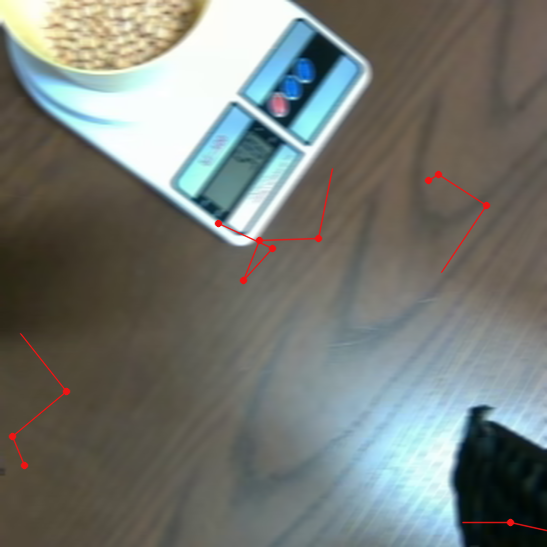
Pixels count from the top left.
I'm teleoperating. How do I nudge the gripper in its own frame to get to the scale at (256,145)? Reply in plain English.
0.017 m right, 0.008 m up and 0.246 m forward, relative to the hand.
